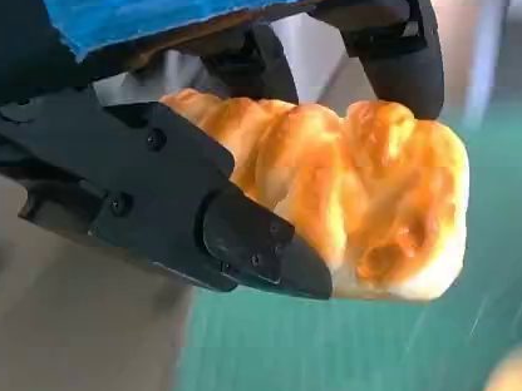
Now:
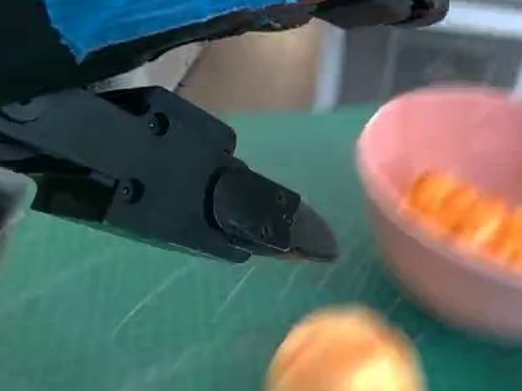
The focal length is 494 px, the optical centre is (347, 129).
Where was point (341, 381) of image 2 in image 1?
out of view
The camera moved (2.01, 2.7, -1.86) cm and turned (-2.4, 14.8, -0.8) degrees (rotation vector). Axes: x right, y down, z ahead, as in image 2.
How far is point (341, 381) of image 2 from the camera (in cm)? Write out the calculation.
In image 1: out of view, so can't triangulate
Depth ≈ 21.4 cm
